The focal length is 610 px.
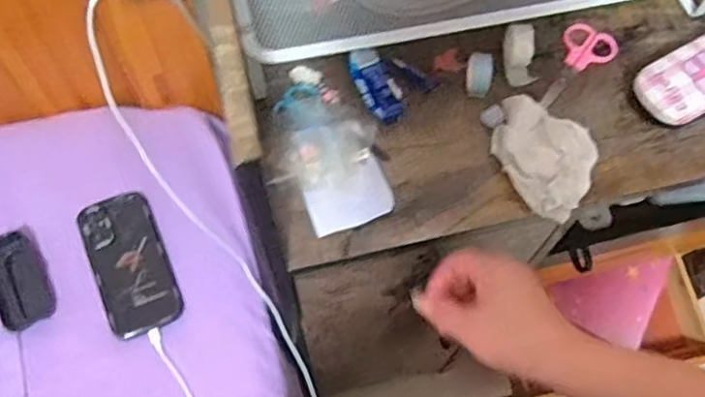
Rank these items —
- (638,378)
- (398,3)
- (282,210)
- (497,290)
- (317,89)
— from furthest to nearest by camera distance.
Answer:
(398,3) → (317,89) → (282,210) → (497,290) → (638,378)

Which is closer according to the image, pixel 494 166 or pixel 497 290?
pixel 497 290

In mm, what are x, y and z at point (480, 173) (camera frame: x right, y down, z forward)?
(114, -22, 538)

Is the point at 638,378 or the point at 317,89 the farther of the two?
the point at 317,89

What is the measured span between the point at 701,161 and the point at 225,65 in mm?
444

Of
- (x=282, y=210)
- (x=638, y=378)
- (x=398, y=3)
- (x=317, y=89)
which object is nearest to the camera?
(x=638, y=378)

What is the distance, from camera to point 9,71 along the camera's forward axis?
72.0 centimetres

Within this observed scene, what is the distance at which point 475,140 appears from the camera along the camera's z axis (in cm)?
55.3

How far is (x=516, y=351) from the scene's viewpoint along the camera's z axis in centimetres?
40.0

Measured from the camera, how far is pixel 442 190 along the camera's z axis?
20.94 inches

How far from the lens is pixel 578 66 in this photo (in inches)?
23.28

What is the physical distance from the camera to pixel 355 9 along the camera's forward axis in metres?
0.63

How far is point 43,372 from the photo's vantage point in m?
0.66

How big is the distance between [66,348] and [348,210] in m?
0.38

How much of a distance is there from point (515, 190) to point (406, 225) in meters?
0.10

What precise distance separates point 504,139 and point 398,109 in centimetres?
9.7

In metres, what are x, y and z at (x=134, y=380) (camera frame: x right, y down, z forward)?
(-0.238, 0.198, 0.661)

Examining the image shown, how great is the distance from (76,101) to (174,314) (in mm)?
319

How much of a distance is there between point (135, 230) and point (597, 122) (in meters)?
0.52

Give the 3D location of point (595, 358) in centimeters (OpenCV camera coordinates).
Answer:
(15.2, 10.0, 38.0)

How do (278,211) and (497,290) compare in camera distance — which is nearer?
(497,290)

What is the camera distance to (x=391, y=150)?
547 millimetres

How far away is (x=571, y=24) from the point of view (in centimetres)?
60.8
